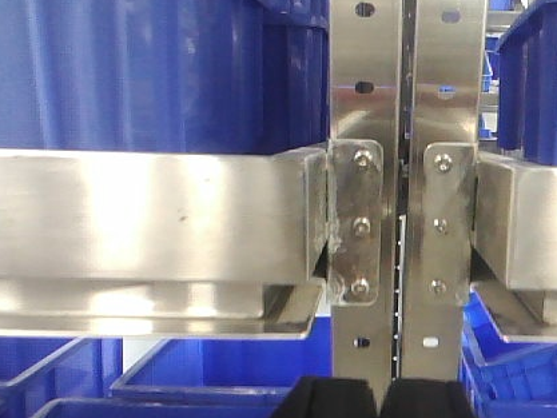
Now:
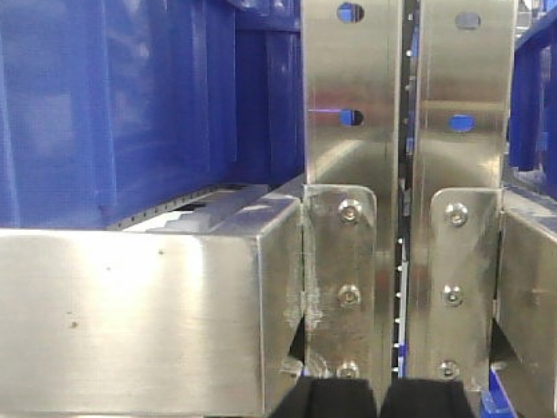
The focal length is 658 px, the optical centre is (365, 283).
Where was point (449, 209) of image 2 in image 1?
[437, 158]
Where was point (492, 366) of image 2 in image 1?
[471, 284]
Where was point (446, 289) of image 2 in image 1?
[436, 222]
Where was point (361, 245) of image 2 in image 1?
[371, 186]
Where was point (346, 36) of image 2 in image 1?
[361, 27]
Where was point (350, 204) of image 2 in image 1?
[363, 154]
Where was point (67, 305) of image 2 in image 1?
[178, 204]
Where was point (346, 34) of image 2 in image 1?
[361, 25]
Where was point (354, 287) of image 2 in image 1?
[365, 219]
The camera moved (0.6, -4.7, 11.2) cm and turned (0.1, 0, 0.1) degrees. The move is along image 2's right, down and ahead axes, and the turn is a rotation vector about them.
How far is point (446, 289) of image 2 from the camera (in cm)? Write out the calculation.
In image 1: (436, 222)
Lens distortion: small
With the camera's turn undone = (436, 222) rotated by (-0.1, 0, -0.1) degrees = (436, 223)
Shift in y = 223 - 289 = -66 px
Pixels from centre = 223 - 283 = -60 px
Depth = (focal length * move down - pixels from centre * move ahead) / shift = (658 * (-4.7) - (-60) * 11.2) / (-66) = (-3092.6 - (-672)) / (-66) = -2420.6 / (-66) = 36.7 cm
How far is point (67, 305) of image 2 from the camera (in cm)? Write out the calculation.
In image 1: (178, 204)
Lens distortion: small
With the camera's turn undone = (178, 204) rotated by (-0.1, 0, -0.1) degrees = (178, 205)
Shift in x = 178 - 67 = 111 px
Pixels from centre = 178 - 365 = -187 px
Depth = (focal length * move right - pixels from centre * move ahead) / shift = (658 * 0.6 - (-187) * 11.2) / 111 = (394.8 - (-2094.4)) / 111 = 2489.2 / 111 = 22.4 cm
